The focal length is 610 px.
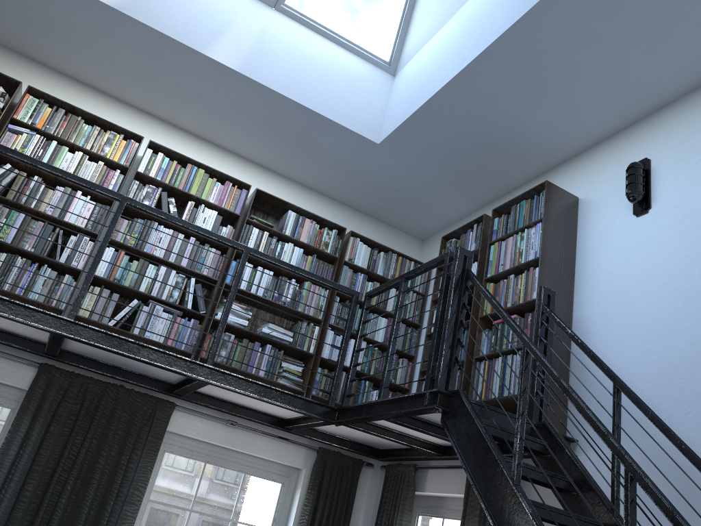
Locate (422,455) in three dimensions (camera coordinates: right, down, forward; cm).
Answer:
(53, 160, 447)

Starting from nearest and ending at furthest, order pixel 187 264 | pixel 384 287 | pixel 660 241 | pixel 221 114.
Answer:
pixel 660 241 < pixel 384 287 < pixel 187 264 < pixel 221 114

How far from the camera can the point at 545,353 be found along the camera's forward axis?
3478 millimetres

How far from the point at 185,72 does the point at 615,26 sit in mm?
2903

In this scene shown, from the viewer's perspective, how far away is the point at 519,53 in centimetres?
363

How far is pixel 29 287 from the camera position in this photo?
3.97 meters

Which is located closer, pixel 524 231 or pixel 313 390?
pixel 524 231

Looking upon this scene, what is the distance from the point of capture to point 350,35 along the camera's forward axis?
4859mm

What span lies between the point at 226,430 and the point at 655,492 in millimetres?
3294

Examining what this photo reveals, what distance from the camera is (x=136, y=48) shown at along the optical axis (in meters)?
4.35

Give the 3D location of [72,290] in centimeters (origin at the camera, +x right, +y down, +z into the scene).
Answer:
(-186, 35, 406)

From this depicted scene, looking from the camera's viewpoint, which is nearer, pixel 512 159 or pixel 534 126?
pixel 534 126

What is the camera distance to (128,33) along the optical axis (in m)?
4.22

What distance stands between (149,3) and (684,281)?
3.75 m

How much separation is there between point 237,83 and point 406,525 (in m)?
3.39

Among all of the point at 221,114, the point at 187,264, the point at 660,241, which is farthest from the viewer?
the point at 221,114

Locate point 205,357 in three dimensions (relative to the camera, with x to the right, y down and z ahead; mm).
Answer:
(-1040, 851, 4357)

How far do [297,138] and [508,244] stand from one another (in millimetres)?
1876

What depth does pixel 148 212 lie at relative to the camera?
12.6 feet

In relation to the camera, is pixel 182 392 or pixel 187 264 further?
pixel 187 264

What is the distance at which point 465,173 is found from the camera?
15.8 ft

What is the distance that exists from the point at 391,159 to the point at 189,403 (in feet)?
7.93

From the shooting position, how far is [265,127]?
485 cm
